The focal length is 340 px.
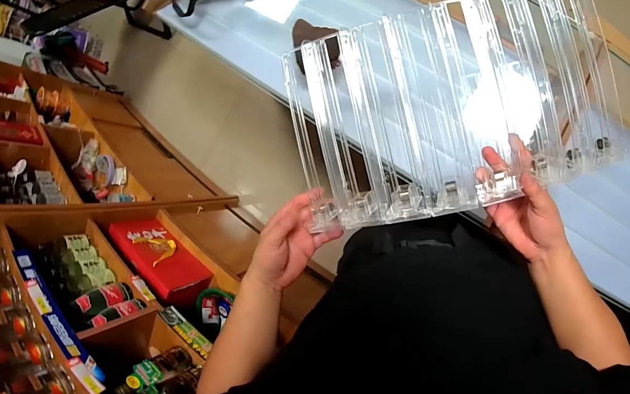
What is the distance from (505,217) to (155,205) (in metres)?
1.244

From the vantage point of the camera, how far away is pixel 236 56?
2.653 feet

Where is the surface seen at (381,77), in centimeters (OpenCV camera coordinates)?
(8.9, -16.2, 43.7)

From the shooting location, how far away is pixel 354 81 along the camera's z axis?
1.488ft

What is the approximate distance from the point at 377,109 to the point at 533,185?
23.4 cm

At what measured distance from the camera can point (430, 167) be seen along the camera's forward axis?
17.16 inches

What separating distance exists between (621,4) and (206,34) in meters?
2.084

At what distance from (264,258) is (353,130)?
223 mm

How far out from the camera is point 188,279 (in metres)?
1.070

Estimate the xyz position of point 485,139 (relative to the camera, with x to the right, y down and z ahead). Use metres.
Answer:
(0.223, -0.072, 0.403)

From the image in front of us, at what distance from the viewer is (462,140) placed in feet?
1.355

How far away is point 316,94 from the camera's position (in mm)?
486

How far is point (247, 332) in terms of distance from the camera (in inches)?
18.83

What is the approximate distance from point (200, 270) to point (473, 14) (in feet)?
3.638

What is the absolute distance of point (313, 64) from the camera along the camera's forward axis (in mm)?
478

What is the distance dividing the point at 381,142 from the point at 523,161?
7.93 inches

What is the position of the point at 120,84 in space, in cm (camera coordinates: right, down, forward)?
(-153.0, -74.9, 219.2)

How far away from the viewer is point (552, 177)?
37.2 centimetres
